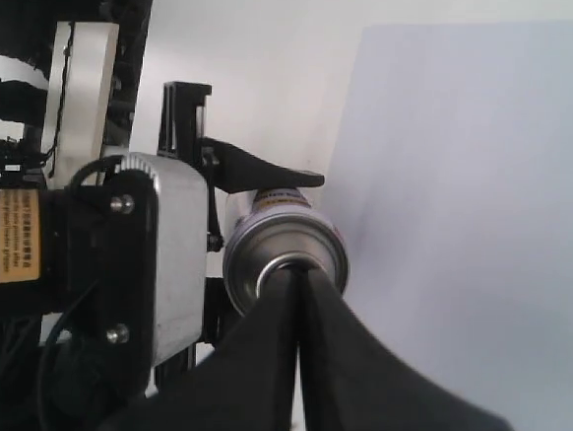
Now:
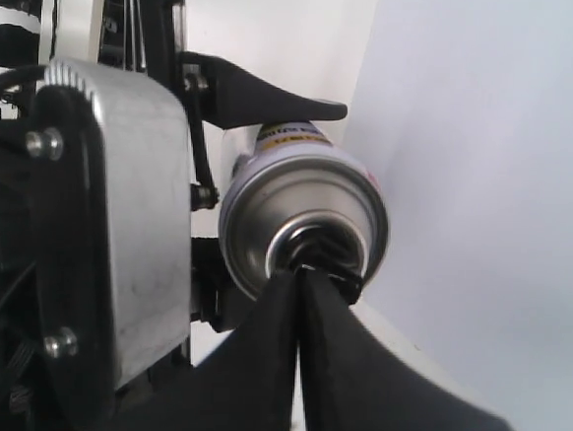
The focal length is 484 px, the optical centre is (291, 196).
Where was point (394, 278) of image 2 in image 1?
[362, 310]
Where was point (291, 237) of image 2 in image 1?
[276, 269]
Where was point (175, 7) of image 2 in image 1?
[198, 107]
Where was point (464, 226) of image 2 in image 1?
[411, 267]
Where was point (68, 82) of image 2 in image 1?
[138, 168]
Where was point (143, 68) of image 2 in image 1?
[173, 150]
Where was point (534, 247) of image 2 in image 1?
[458, 282]
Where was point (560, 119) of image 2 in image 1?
[472, 189]
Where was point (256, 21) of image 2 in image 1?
[255, 99]
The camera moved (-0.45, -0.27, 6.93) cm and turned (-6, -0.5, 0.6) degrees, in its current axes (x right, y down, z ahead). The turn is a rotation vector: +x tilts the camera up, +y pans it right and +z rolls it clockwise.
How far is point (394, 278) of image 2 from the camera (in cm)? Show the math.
In image 1: (362, 310)
Lens distortion: small
With the camera's turn undone = (362, 310) rotated by (6, 0.5, -0.6) degrees = (366, 257)
Shift in x = 366 - 394 = -28 px
Pixels from centre = 366 - 291 = 75 px
Depth = (focal length * move right - pixels from centre * move ahead) / shift = (484 * (-0.45) - 75 * 6.93) / (-28) = (-217.8 - 519.75) / (-28) = -737.55 / (-28) = 26.3 cm
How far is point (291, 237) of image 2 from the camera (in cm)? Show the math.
In image 1: (276, 269)
Lens distortion: small
With the camera's turn undone = (276, 269) rotated by (6, 0.5, -0.6) degrees = (281, 218)
Shift in y = 218 - 237 = -19 px
Pixels from centre = 218 - 196 = 22 px
Depth = (focal length * move down - pixels from centre * move ahead) / shift = (484 * (-0.27) - 22 * 6.93) / (-19) = (-130.68 - 152.46) / (-19) = -283.14 / (-19) = 14.9 cm
